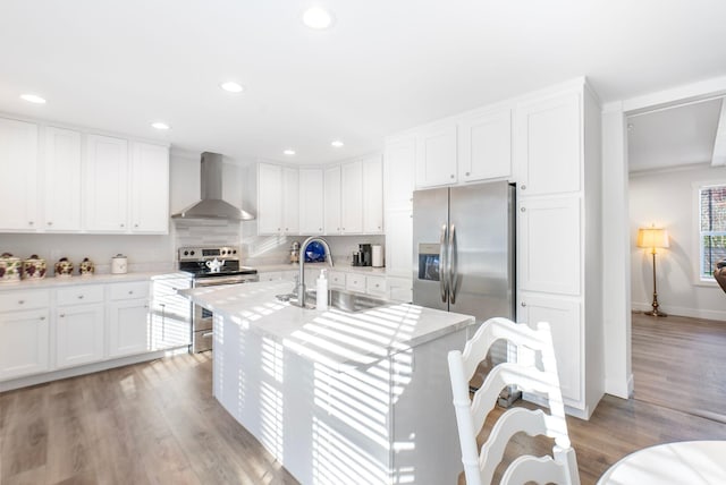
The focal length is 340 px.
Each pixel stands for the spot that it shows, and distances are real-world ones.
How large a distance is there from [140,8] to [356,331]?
1.84 metres

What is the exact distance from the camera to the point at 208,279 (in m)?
3.77

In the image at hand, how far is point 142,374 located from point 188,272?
43.3 inches

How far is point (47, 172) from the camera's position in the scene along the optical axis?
3.12 meters

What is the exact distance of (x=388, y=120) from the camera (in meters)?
3.14

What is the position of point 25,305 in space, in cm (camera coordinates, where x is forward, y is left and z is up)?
(287, 287, -54)

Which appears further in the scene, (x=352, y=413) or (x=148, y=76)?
(x=148, y=76)

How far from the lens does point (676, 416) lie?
7.93 ft

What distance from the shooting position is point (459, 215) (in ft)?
9.18

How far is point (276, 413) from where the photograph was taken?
1894 millimetres

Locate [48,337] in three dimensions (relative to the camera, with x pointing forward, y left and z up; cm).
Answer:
(297, 277, -83)

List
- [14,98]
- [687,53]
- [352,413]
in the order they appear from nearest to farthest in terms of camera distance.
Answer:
[352,413]
[687,53]
[14,98]

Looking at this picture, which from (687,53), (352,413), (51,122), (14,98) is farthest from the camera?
(51,122)

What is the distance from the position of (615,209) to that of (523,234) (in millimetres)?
826

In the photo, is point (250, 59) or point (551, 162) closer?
point (250, 59)

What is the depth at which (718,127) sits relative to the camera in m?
3.39

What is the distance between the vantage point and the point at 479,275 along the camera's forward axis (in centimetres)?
267

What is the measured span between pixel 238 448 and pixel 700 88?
3925 mm

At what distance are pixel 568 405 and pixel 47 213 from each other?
4.72 m

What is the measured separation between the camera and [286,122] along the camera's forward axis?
321 centimetres

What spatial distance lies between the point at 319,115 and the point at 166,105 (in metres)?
1.26

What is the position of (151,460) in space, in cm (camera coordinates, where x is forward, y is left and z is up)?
(194, 122, -126)

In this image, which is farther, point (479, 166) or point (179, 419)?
point (479, 166)
